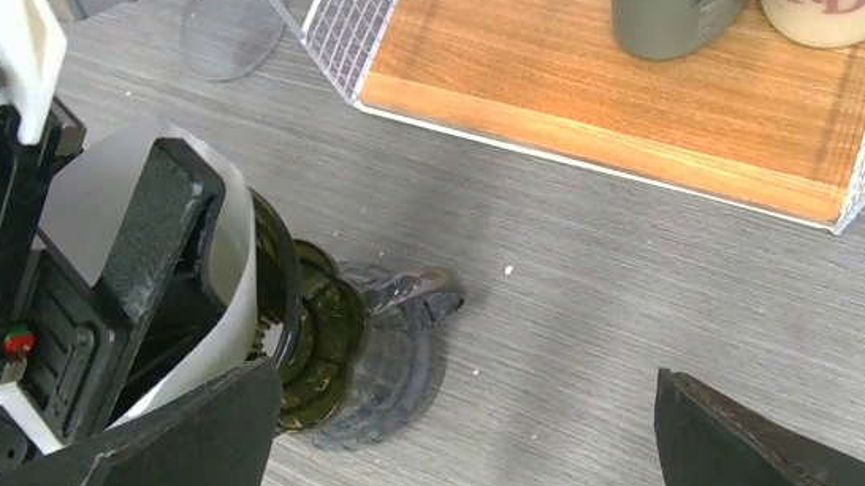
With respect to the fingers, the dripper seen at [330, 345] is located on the left.
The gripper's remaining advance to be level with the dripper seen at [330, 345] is 9.2 cm.
